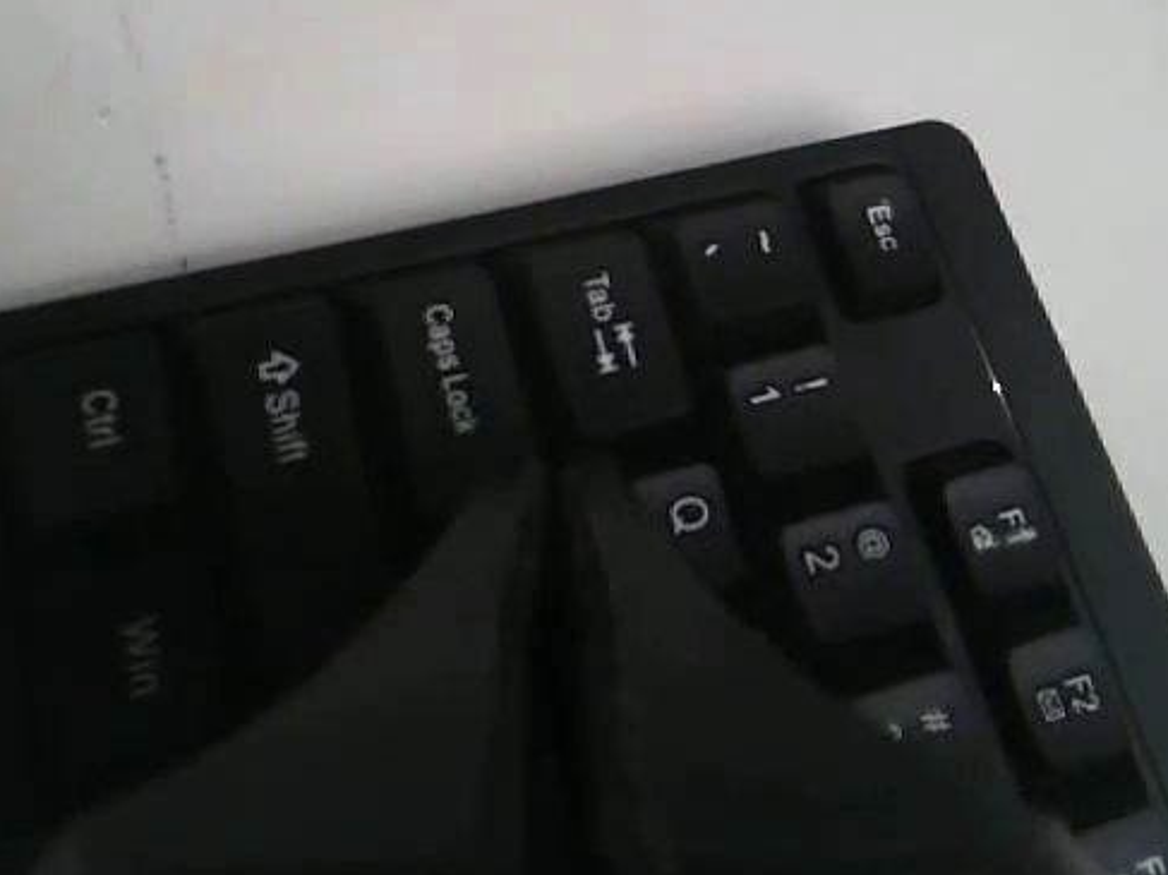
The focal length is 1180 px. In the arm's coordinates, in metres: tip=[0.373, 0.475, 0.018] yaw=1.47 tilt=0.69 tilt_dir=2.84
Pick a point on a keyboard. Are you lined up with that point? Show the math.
Keyboard: pixel (140, 499)
Spot straight below the gripper: (506, 612)
Gap right in the picture ≈ -0.041 m
Gap up in the picture ≈ 0.010 m
Picture right, in the arm's axes = (cos(yaw), sin(yaw)) = (cos(1.47), sin(1.47)) = (0.101, 0.995)
Picture up, in the arm's axes = (-sin(yaw), cos(yaw)) = (-0.995, 0.101)
Move = gap right × picture right + gap up × picture up = -0.041 × (0.101, 0.995) + 0.010 × (-0.995, 0.101) = (-0.014, -0.040) m
Target = tip + move = (0.373, 0.475) + (-0.014, -0.040) = (0.359, 0.435) m
Length of the move = √((-0.014)² + (-0.040)²) = 0.042 m
Lined up (within 0.02 m)? 0.042 ≥ 0.02, so no
